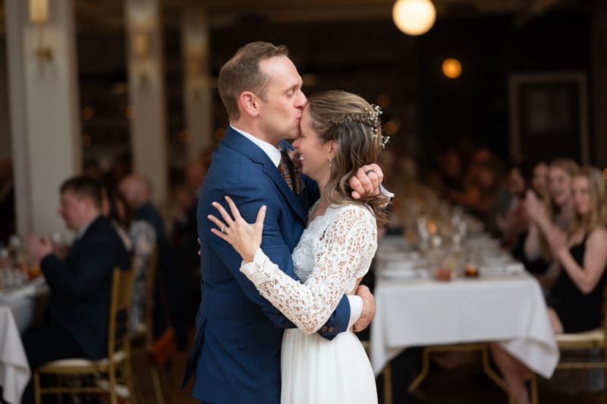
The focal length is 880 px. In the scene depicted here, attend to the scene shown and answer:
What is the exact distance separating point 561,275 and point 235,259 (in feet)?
10.2

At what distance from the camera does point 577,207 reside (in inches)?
192

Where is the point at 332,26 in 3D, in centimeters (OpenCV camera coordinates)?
(65, -386, 1945)

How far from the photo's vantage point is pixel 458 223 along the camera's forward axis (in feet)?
20.6

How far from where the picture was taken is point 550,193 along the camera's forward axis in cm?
576

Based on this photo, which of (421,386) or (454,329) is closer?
(454,329)

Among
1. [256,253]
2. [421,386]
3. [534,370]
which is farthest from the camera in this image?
[421,386]

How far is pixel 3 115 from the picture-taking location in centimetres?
1764

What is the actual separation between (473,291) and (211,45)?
1502cm

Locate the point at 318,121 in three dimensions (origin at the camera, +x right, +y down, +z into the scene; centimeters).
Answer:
(4, -22, 238)

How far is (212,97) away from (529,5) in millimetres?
9709

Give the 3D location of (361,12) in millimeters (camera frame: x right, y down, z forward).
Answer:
(1057, -3448, 16047)

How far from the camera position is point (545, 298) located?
5.13m

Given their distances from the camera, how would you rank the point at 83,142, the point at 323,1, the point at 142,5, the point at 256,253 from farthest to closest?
1. the point at 83,142
2. the point at 323,1
3. the point at 142,5
4. the point at 256,253

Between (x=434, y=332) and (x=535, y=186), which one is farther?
(x=535, y=186)

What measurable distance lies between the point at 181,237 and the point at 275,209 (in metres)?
6.49

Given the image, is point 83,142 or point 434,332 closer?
point 434,332

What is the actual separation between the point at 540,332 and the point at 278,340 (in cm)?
246

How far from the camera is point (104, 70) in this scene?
19.6 meters

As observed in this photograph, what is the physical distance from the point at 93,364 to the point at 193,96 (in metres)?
9.52

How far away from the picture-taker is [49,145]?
6426 millimetres

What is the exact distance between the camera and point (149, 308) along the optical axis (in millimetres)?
5723

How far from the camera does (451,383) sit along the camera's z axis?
593cm
